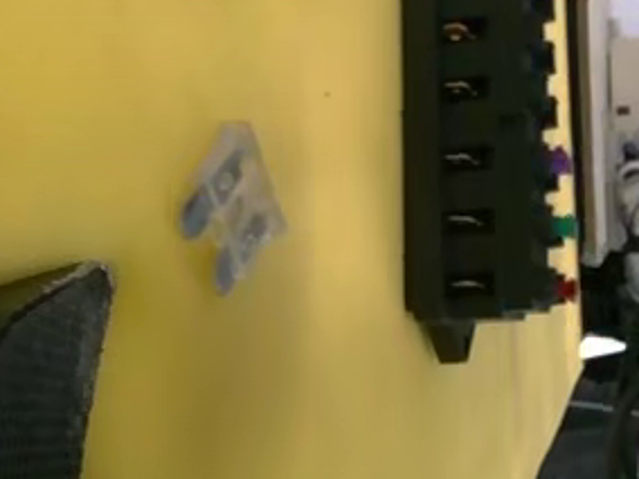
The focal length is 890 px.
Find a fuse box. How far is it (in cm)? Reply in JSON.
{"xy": [487, 142], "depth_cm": 21.2}
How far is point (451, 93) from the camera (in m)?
0.217
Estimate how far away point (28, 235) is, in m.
0.084
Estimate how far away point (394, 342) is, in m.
0.199
